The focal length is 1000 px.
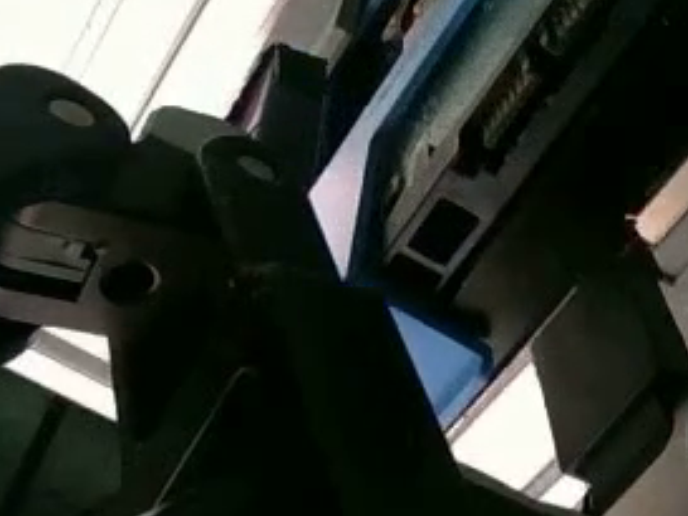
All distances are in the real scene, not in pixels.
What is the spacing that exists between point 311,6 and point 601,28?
0.164 meters

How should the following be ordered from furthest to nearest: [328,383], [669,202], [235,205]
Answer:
[669,202] → [235,205] → [328,383]

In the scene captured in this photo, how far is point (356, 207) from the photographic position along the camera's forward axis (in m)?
0.127

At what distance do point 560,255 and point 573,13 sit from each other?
29mm

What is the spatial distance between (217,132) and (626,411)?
0.195 ft

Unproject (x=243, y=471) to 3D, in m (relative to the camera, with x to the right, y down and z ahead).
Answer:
(-0.008, 0.017, 0.080)

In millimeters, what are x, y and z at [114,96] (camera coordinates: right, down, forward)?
(-65, -46, 285)

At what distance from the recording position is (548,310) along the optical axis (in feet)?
0.394

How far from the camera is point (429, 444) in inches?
3.19

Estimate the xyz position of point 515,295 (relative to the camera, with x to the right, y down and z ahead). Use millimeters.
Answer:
(21, 5, 120)

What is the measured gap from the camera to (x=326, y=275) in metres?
0.101

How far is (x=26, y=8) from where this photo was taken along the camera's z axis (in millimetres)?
273

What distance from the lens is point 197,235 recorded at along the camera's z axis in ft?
0.336

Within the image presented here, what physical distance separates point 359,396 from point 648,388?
5.1 cm

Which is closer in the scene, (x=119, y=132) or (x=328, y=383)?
(x=328, y=383)

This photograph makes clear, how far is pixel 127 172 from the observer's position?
10.5cm

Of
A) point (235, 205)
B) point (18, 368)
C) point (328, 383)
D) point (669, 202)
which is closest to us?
point (328, 383)

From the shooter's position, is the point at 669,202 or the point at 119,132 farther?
the point at 669,202

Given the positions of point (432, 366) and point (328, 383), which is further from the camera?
point (432, 366)

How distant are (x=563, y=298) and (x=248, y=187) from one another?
0.040 meters

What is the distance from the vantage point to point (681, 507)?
100 mm

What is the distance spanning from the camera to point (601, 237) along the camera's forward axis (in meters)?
0.117

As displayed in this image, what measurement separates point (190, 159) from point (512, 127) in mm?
36
